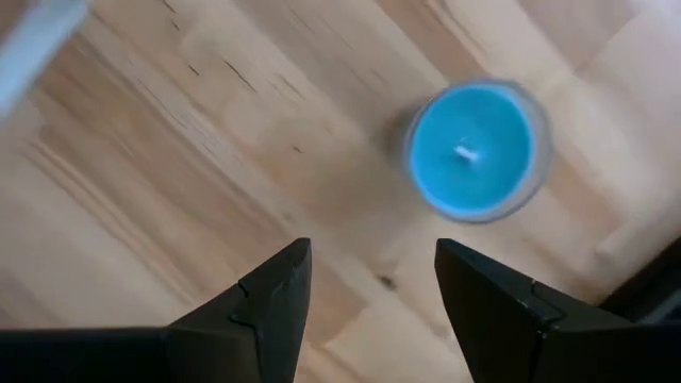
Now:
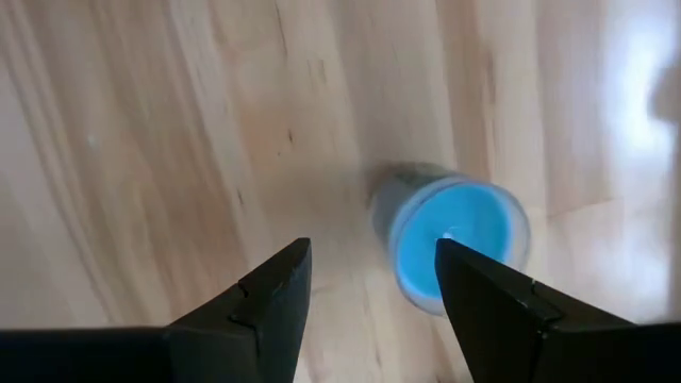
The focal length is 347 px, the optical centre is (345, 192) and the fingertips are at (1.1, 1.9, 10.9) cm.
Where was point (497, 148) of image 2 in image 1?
[478, 45]
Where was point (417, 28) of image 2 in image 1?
out of view
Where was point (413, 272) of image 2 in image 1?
[445, 195]
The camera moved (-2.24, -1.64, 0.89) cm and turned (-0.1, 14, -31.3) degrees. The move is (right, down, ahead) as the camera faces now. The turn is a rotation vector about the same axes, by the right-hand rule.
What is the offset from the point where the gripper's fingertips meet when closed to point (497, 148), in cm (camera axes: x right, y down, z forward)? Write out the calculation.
Match in image 1: (478, 45)
Lens distortion: small
With the camera's turn undone = (478, 45) rotated by (0.1, -14, 31.3) degrees = (442, 118)
Disparity in x = 442 − 497 = -55 px
Pixels from centre = 442 − 345 = 97 px
Depth = (focal length × move right − pixels from centre × move ahead) / disparity = (347 × (-2.24) − 97 × 0.89) / (-55) = (-777.28 − 86.33) / (-55) = -863.61 / (-55) = 15.7 cm
Right of the camera = (x − centre x) × depth / focal length = (497 − 345) × 15.7 / 347 = 6.9 cm
Down from the camera = (y − centre y) × depth / focal length = (148 − 192) × 15.7 / 347 = -2.0 cm
From the fingertips = (right, down, depth) − fingertips = (6.9, -2.0, 15.7) − (1.1, 1.9, 10.9) = (5.8, -3.9, 4.8) cm
Between the fingers? no
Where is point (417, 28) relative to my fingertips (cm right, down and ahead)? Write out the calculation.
Match in image 1: out of view, so can't triangulate
Depth by eye ≈ 14.3 cm
Right of the camera = (x − centre x) × depth / focal length = (417 − 345) × 14.3 / 347 = 3.0 cm
Down from the camera = (y − centre y) × depth / focal length = (28 − 192) × 14.3 / 347 = -6.8 cm
From the fingertips = (right, down, depth) − fingertips = (3.0, -6.8, 14.3) − (1.1, 1.9, 10.9) = (1.9, -8.7, 3.4) cm
Between the fingers? no
